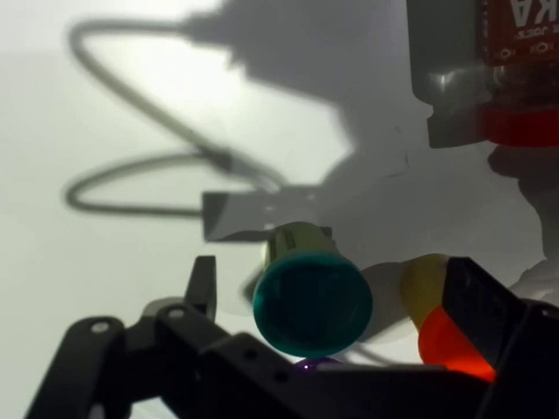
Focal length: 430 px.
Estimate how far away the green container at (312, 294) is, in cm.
16.7
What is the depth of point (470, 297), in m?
0.142
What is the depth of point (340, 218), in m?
0.228
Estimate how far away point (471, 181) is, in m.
0.220
